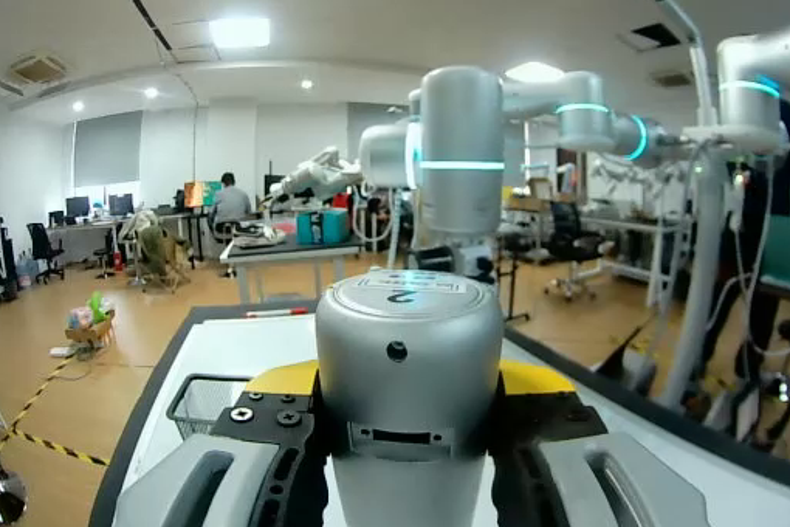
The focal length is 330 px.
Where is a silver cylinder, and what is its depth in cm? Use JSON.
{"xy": [460, 95], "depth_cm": 33.1}
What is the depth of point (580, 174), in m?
5.07
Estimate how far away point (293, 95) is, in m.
4.55
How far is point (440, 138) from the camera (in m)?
0.35
